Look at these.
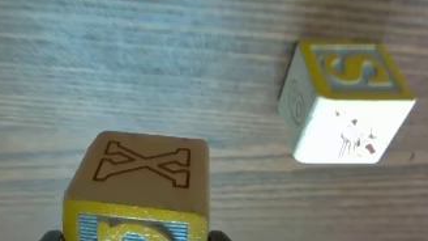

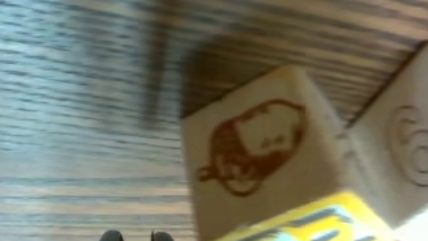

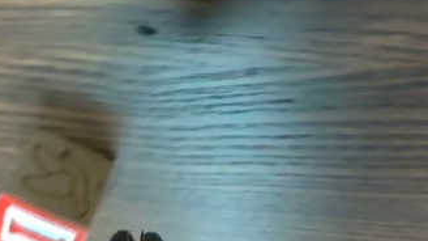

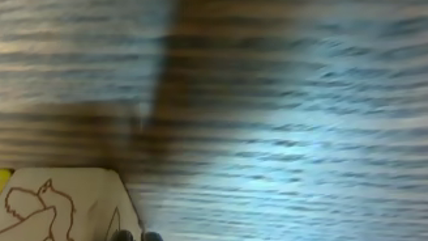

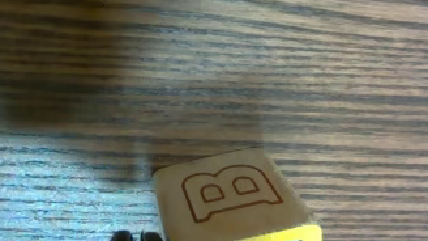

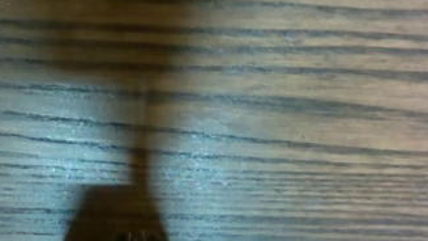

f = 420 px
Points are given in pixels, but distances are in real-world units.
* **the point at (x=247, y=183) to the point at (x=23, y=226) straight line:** 5.9 centimeters
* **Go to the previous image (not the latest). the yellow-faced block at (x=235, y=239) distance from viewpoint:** 8.7 centimeters
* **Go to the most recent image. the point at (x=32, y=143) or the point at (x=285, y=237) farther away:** the point at (x=285, y=237)
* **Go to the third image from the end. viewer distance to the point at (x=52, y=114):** 9.1 centimeters
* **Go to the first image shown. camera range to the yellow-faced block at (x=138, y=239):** 8.7 centimeters
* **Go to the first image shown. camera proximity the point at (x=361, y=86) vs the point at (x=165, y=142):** the point at (x=165, y=142)
